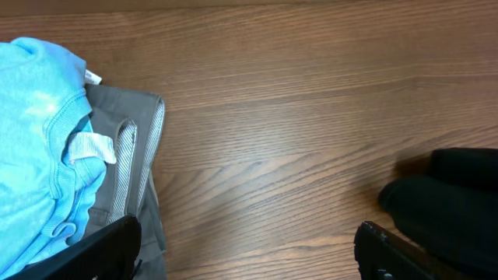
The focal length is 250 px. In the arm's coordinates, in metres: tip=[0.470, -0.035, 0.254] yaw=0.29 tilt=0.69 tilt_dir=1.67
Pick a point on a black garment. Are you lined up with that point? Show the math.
Black garment: pixel (428, 204)
Where the gripper would land, going straight down: (219, 205)
Gap right in the picture ≈ 0.236 m
Gap up in the picture ≈ 0.003 m
Picture right, in the arm's axes = (cos(yaw), sin(yaw)) = (cos(0.29), sin(0.29)) = (0.958, 0.286)
Picture up, in the arm's axes = (-sin(yaw), cos(yaw)) = (-0.286, 0.958)
Move = gap right * picture right + gap up * picture up = 0.236 * (0.958, 0.286) + 0.003 * (-0.286, 0.958) = (0.225, 0.070) m
New position = tip + move = (0.470, -0.035) + (0.225, 0.070) = (0.695, 0.035) m
Length of the move = sqrt(0.225^2 + 0.070^2) = 0.236 m
Lined up (within 0.02 m)? 0.236 >= 0.02, so no
